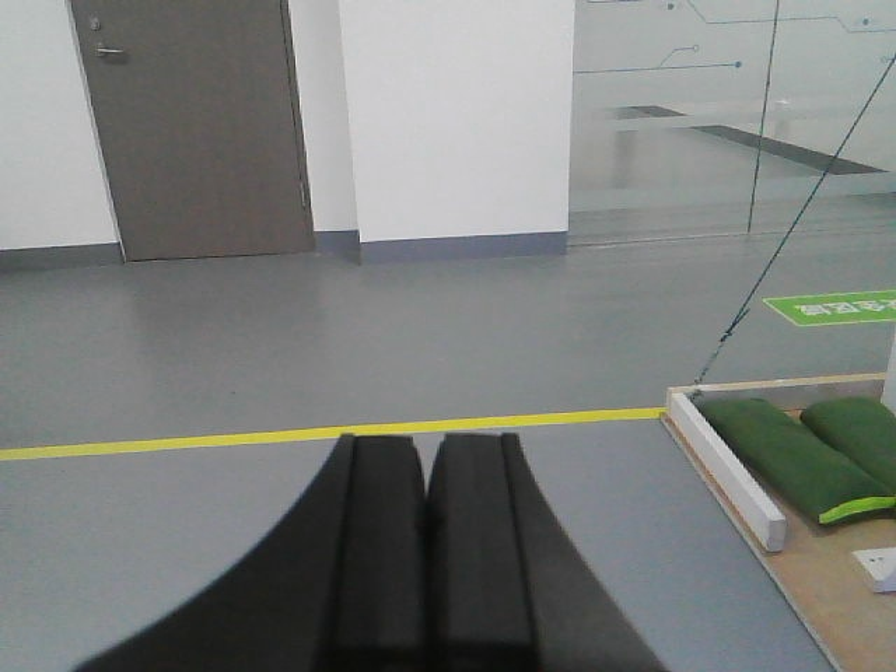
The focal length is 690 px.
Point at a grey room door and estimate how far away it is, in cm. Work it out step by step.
Pixel: (189, 126)
Edge pixels: (98, 137), (299, 113)
Span in pixels = sqrt((299 - 98)^2 + (137 - 113)^2) = 202 px
Real span ≈ 92.1 cm
Distance from the camera = focal length * real span / span in pixels = 690 * 92.1 / 202 = 314.6 cm
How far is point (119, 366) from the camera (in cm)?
230.4
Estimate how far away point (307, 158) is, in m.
3.209
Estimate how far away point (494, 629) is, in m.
0.080
